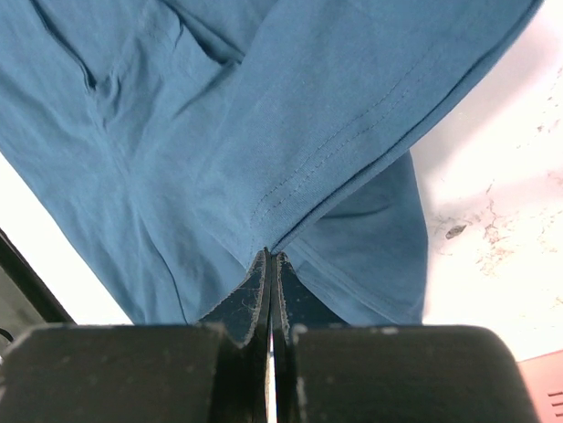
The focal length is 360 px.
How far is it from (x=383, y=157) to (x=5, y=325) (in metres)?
0.455

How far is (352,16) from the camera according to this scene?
156 millimetres

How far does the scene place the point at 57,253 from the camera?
328 mm

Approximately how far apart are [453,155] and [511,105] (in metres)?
0.036

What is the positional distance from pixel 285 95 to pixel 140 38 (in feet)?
0.392

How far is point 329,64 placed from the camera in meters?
0.157

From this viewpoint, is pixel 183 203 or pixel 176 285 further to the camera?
pixel 176 285

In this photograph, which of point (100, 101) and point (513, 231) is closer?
point (513, 231)

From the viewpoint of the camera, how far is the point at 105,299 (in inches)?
13.12

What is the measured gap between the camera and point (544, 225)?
199mm

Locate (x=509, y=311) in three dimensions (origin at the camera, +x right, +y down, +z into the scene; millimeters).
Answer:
(144, 63, 225)

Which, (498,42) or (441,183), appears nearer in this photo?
(498,42)

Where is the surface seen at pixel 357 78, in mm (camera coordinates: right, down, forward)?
(33, -58, 155)

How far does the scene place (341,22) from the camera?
15.7 cm

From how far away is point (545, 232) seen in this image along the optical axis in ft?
0.658

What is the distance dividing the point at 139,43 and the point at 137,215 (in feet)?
0.405

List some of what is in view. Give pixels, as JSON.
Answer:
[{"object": "teal t-shirt", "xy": [214, 127]}]

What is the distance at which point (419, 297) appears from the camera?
0.738ft
